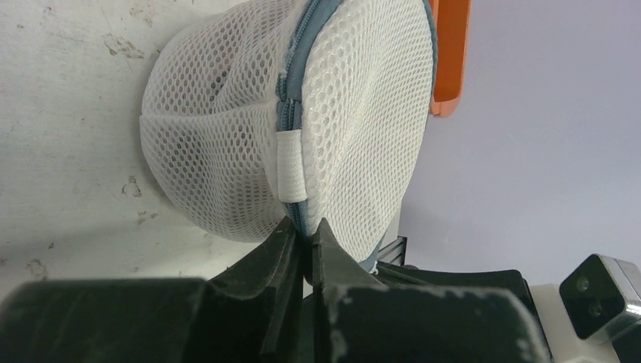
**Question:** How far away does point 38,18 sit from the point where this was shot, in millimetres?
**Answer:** The depth is 147 mm.

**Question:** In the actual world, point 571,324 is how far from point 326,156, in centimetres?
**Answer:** Best guess: 20.4 cm.

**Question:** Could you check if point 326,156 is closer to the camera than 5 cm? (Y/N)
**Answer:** N.

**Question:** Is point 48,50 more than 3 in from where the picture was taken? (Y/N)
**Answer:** Y.

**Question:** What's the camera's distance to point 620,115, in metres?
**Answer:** Roughly 0.589 m.

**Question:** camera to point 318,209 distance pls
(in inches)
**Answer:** I'd estimate 4.8 in.

